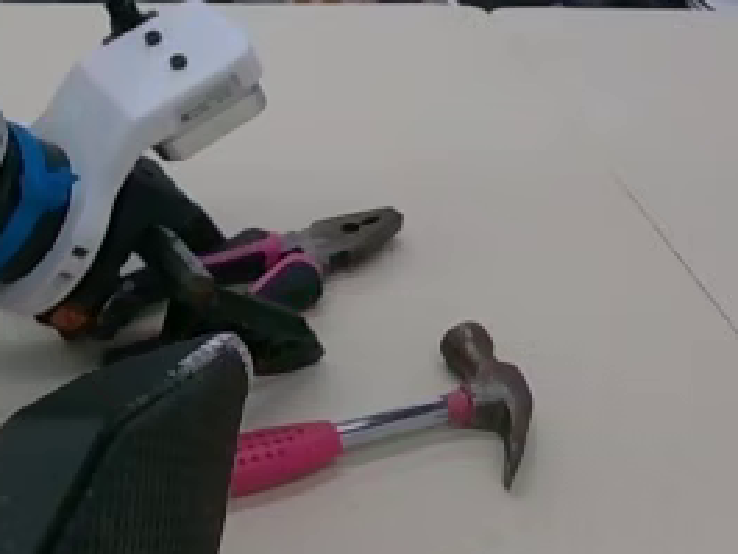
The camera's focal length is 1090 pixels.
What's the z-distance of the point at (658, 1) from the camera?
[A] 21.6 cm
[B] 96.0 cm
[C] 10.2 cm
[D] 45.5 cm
B
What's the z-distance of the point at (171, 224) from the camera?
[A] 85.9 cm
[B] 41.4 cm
B
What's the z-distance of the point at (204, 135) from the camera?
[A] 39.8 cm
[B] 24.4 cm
A
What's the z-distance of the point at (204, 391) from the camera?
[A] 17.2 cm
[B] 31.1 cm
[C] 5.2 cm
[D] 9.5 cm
D
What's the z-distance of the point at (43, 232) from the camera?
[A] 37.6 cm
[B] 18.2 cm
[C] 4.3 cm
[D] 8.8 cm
A
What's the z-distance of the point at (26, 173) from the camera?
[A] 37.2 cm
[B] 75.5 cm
A
